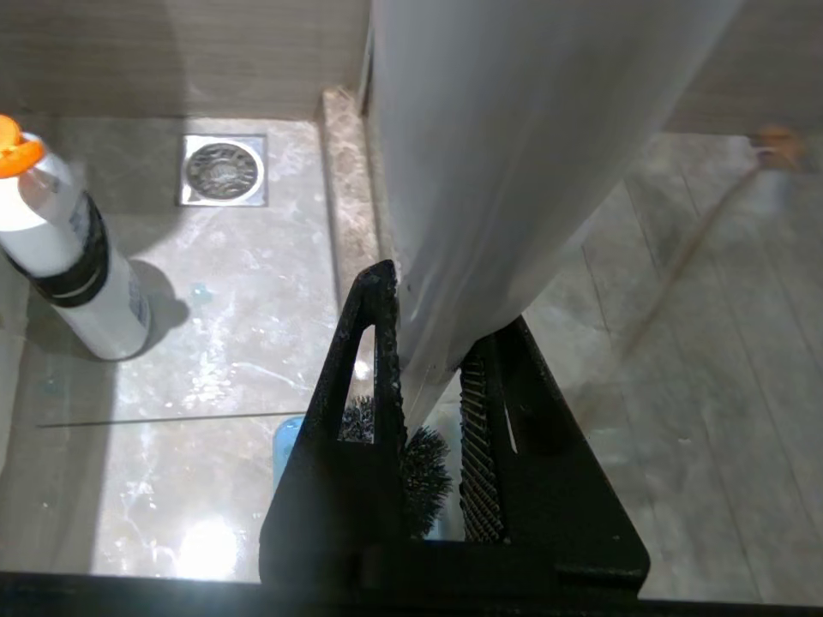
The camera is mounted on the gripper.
Using the camera axes x right, y down, z forward, what are the x, y, z coordinates of the floor drain in centimetres?

(-17.3, -16.5, 63.6)

